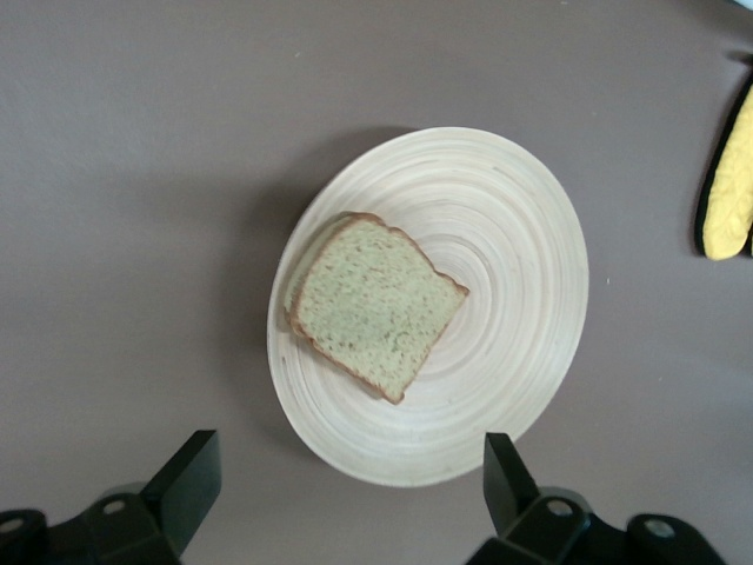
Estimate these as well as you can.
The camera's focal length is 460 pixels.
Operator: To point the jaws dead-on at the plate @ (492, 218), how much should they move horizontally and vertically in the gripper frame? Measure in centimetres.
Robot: 11 to the right, 10 up
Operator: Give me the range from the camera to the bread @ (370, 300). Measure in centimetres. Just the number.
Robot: 35
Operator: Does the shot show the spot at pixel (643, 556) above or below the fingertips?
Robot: Below
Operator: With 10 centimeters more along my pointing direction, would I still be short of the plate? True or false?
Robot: True
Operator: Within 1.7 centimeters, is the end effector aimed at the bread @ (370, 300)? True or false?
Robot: False
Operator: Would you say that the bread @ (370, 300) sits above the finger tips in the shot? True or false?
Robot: True
